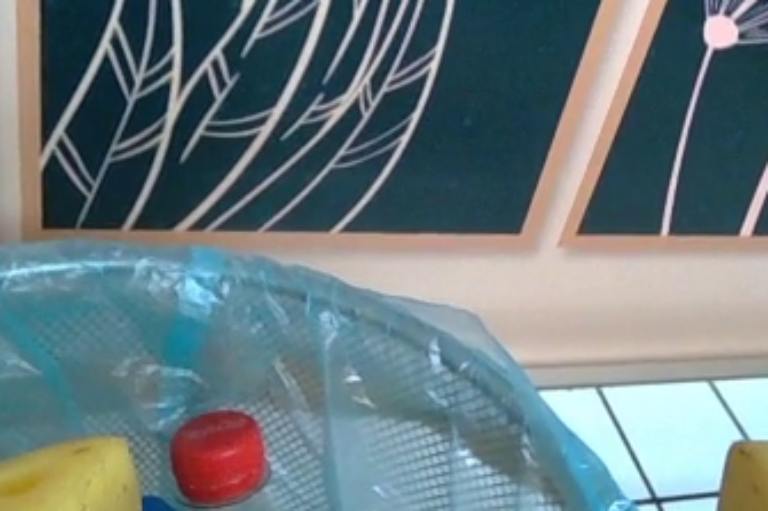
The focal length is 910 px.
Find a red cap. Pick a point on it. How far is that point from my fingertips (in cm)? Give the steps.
Where the fingertips would meet: pixel (428, 484), depth ≈ 9.4 cm
Red cap: pixel (218, 452), depth ≈ 29.0 cm
Forward = object depth - fingertip depth = 29.0 - 9.4 = 19.6 cm
Right of the fingertips ≈ -6.4 cm
Down from the fingertips ≈ 6.1 cm
Distance = √(forward² + right² + down²) = √(19.6² + (-6.4)² + 6.1²) = 21.5 cm
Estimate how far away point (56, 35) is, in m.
0.47
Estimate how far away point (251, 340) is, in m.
0.29
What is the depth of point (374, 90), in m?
0.53
